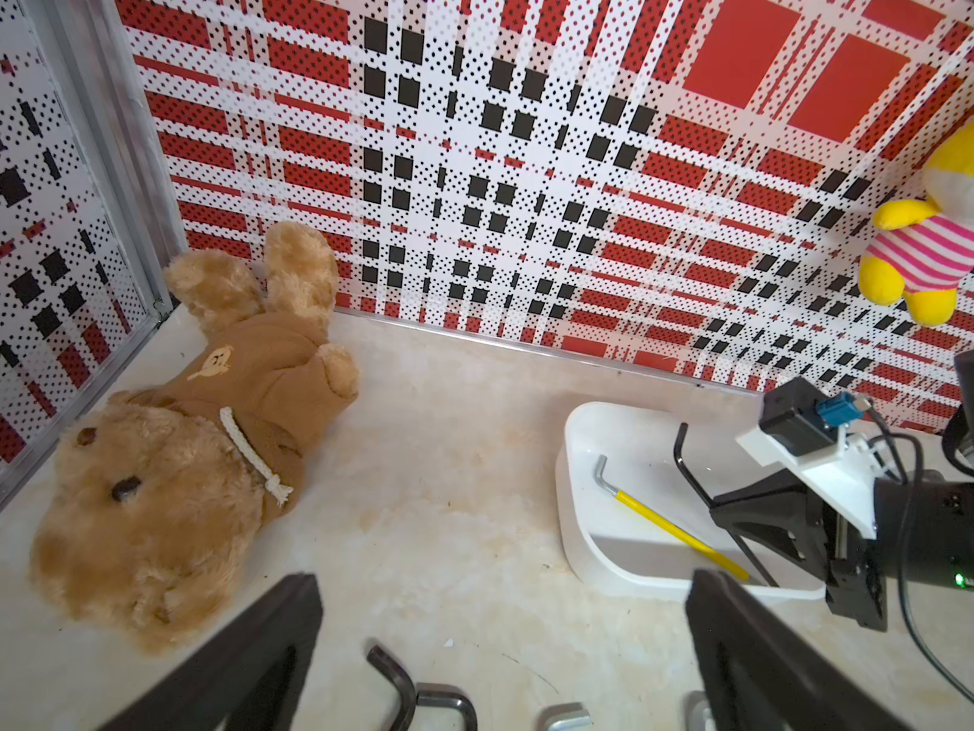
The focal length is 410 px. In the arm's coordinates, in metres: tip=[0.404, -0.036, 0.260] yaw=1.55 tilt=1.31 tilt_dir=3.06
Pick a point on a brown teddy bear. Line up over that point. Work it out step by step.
Brown teddy bear: pixel (183, 455)
Going straight down, the gripper lands: below the picture
Gap right in the picture: about -0.162 m
Gap up in the picture: about 0.113 m
Picture right, in the arm's axes = (cos(yaw), sin(yaw)) = (cos(1.55), sin(1.55)) = (0.021, 1.000)
Picture up, in the arm's axes = (-sin(yaw), cos(yaw)) = (-1.000, 0.021)
Move = gap right * picture right + gap up * picture up = -0.162 * (0.021, 1.000) + 0.113 * (-1.000, 0.021) = (-0.116, -0.160) m
New position = tip + move = (0.404, -0.036) + (-0.116, -0.160) = (0.288, -0.196) m
Distance to move = sqrt((-0.116)^2 + (-0.160)^2) = 0.198 m
Already lined up (within 0.02 m)? 0.198 >= 0.02, so no
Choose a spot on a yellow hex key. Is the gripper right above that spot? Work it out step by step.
Yellow hex key: pixel (670, 529)
Going straight down, the gripper lands: below the picture
Gap right in the picture: about 0.239 m
Gap up in the picture: about 0.164 m
Picture right, in the arm's axes = (cos(yaw), sin(yaw)) = (cos(1.55), sin(1.55)) = (0.021, 1.000)
Picture up, in the arm's axes = (-sin(yaw), cos(yaw)) = (-1.000, 0.021)
Move = gap right * picture right + gap up * picture up = 0.239 * (0.021, 1.000) + 0.164 * (-1.000, 0.021) = (-0.159, 0.242) m
New position = tip + move = (0.404, -0.036) + (-0.159, 0.242) = (0.245, 0.206) m
Distance to move = sqrt((-0.159)^2 + 0.242^2) = 0.290 m
Lined up (within 0.02 m)? 0.290 >= 0.02, so no
